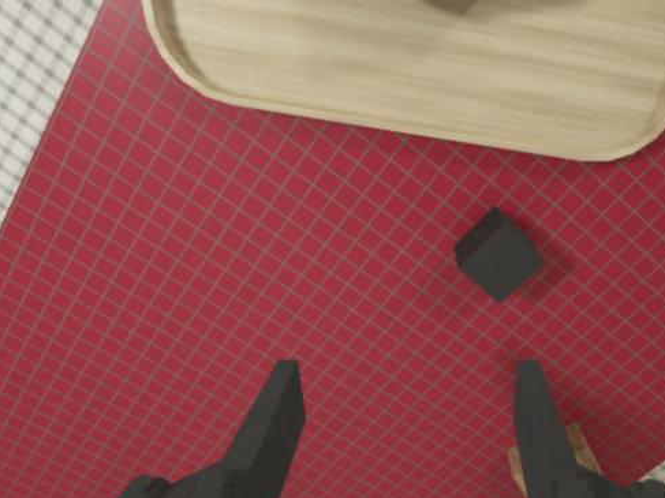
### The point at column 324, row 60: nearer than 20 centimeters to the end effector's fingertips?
yes

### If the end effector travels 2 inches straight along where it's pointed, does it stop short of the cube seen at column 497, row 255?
yes

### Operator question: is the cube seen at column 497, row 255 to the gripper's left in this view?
no

